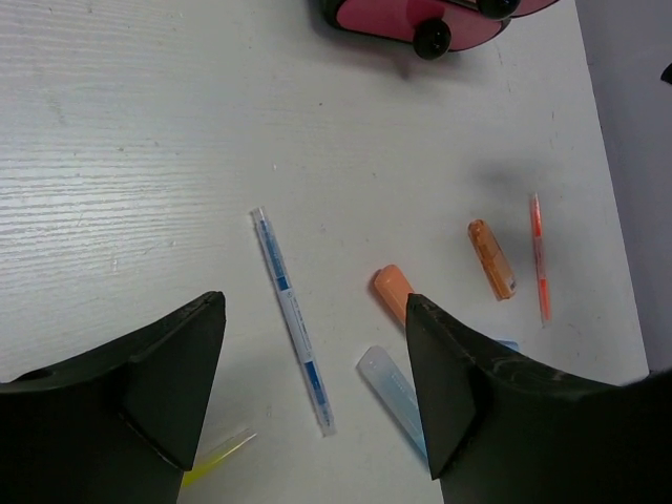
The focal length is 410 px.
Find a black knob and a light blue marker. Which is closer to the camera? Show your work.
Black knob: pixel (433, 34), depth ≈ 32.2 cm
Light blue marker: pixel (265, 230), depth ≈ 25.5 cm
Depths: 25.5 < 32.2
Closer to the camera: light blue marker
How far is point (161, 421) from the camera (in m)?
0.096
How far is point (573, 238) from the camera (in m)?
0.528
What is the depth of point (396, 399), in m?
0.295
